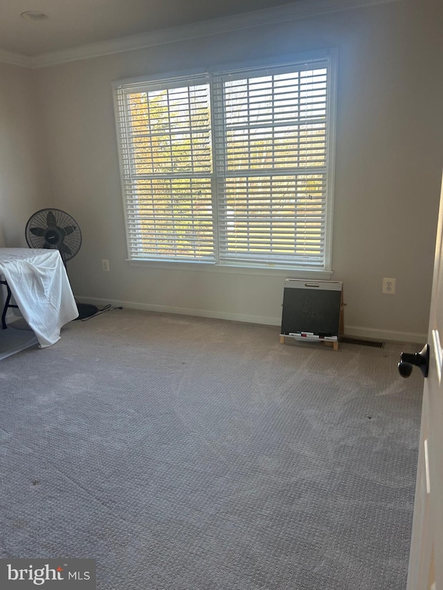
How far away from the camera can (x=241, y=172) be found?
11.4 ft

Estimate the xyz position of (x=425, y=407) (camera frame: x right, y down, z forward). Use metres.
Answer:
(0.50, 0.28, 1.04)

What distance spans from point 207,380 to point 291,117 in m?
2.04

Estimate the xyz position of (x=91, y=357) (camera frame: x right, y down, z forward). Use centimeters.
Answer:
(-97, 47, 319)

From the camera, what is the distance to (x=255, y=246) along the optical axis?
3.60 meters

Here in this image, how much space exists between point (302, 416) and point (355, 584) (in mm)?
992

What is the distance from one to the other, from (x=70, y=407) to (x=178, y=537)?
1.20 metres

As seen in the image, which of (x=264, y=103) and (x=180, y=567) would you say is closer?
(x=180, y=567)

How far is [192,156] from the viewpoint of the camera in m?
3.64

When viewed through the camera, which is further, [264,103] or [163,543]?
[264,103]

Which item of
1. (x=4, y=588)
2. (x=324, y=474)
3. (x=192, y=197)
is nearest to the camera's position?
(x=4, y=588)

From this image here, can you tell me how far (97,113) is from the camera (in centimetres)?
395

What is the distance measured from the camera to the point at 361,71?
2.94 meters

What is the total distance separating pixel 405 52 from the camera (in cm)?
280

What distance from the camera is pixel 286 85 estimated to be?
10.4ft

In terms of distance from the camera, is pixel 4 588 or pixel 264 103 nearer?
pixel 4 588

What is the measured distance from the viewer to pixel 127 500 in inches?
68.9

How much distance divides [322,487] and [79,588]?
0.99 m

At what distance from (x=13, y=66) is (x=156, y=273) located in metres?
2.32

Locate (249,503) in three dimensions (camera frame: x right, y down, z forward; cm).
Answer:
(11, 84, 172)

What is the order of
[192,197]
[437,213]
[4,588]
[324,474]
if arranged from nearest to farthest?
1. [4,588]
2. [324,474]
3. [437,213]
4. [192,197]

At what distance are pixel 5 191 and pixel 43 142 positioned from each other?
0.68 meters

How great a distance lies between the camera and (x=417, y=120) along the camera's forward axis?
9.41ft
